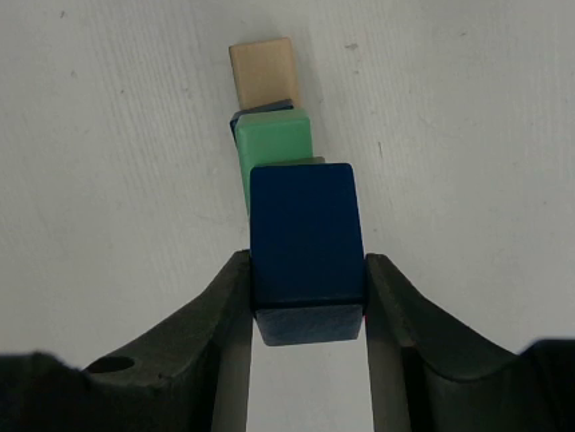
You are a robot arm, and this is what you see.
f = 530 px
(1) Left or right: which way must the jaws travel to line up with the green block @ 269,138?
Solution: The answer is left.
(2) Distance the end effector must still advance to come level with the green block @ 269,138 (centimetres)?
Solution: 6.6 centimetres forward.
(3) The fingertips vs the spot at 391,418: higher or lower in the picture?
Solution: The fingertips are higher in the picture.
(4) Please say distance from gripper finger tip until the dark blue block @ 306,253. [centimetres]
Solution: Something like 1.2 centimetres.
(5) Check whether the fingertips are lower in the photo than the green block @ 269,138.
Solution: Yes.
